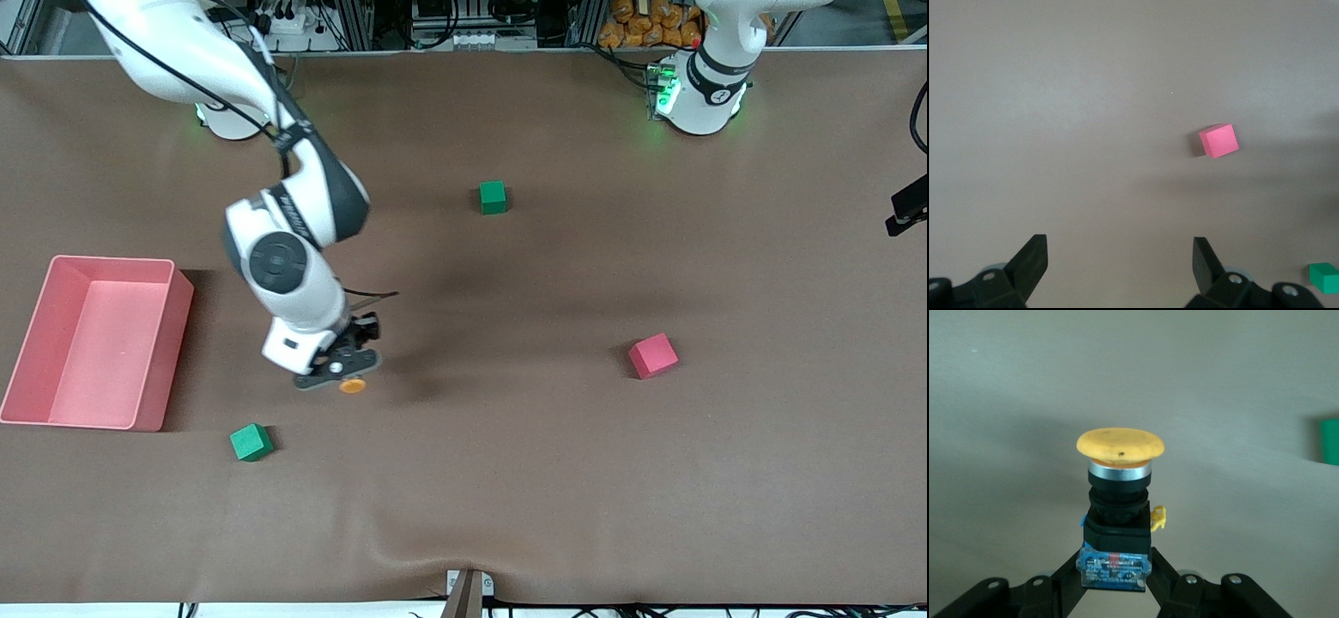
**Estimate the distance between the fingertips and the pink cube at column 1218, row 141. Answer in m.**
0.438 m

